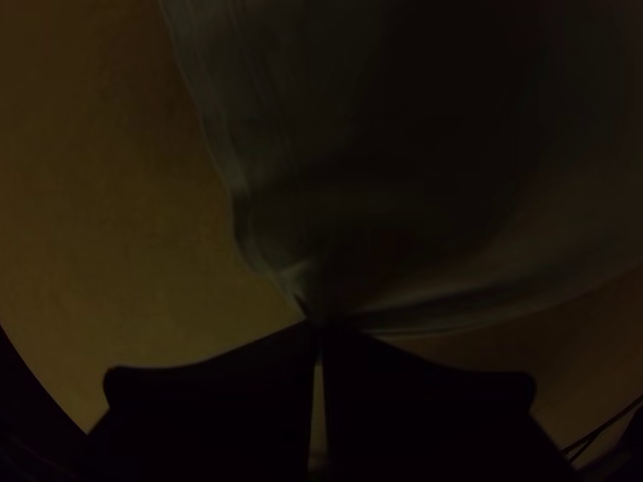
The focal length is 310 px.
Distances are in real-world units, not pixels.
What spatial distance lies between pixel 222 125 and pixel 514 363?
16.5 centimetres

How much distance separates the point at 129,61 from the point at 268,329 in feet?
0.397

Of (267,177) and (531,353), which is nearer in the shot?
(267,177)

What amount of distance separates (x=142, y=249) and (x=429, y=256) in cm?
11.0

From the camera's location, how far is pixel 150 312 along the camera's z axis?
124 millimetres

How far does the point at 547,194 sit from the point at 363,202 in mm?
72

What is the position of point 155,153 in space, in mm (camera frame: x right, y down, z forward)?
(-60, -32, 97)

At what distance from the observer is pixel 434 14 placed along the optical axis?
0.240 ft

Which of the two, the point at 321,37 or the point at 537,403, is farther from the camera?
the point at 537,403

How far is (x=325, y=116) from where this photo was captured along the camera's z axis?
86 millimetres

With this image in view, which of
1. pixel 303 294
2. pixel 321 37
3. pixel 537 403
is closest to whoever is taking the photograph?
pixel 321 37

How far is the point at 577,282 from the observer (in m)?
0.104

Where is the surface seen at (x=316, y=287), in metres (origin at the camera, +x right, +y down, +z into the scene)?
(-0.002, 0.016, 0.103)

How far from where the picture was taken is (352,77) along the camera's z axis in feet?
0.275

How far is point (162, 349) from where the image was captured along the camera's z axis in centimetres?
13.2

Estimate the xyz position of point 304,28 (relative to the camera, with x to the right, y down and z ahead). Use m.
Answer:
(-0.005, -0.066, 0.078)

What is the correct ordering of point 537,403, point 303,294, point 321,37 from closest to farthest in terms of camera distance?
point 321,37 → point 303,294 → point 537,403

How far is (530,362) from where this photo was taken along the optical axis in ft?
0.402

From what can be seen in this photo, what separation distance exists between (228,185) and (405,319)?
0.078 metres

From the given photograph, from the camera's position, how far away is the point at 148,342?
0.131m

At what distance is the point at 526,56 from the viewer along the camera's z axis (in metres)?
0.074

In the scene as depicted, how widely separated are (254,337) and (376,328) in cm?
5.1

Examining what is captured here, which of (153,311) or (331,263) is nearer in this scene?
(331,263)
